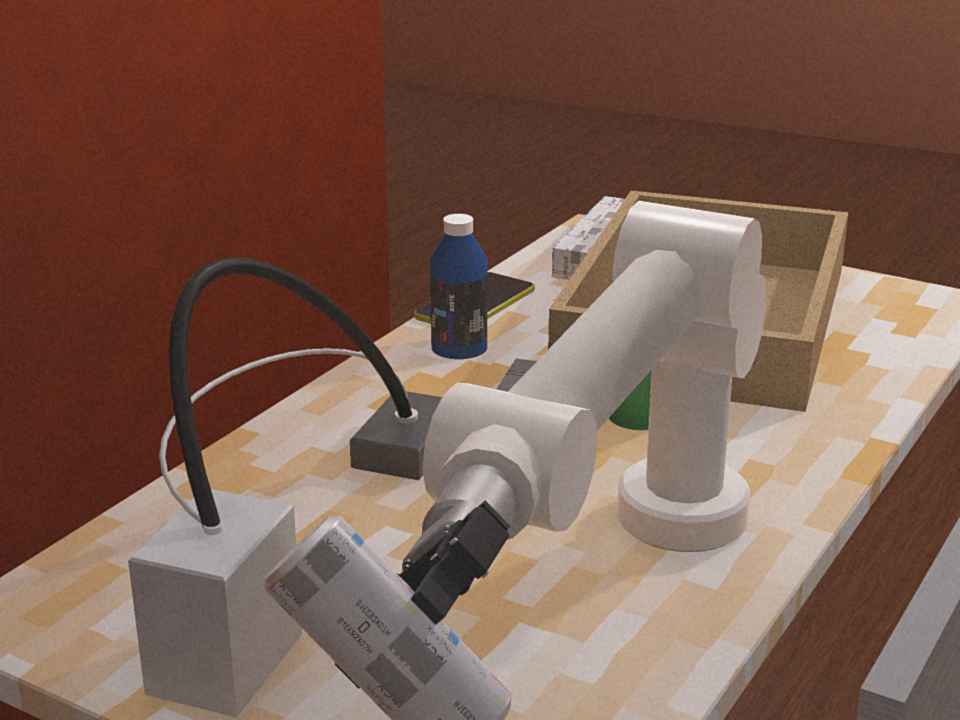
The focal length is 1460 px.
- depth from camera for the bottle @ (x=459, y=292)
Round it.
- Approximately 1.5 meters
- If you measured straight from the bottle @ (x=459, y=292) to the can @ (x=381, y=630) with a ruler, what would you get? Round it.
- Approximately 0.8 meters
- So how much further back is point (x=361, y=294) than point (x=101, y=5), then? Round it.
- Approximately 0.6 meters
- Estimate how far from the lens point (x=542, y=308) is. Round it.
- Approximately 1.6 meters
- How far back from the lens is the can @ (x=381, y=630)? Round it.
- Approximately 0.7 meters
- Roughly how far is point (x=101, y=5) from point (x=542, y=308) in the actual scene? Round it.
- Approximately 0.6 meters
- the depth at point (x=411, y=287)? Round it.
- Approximately 3.8 meters
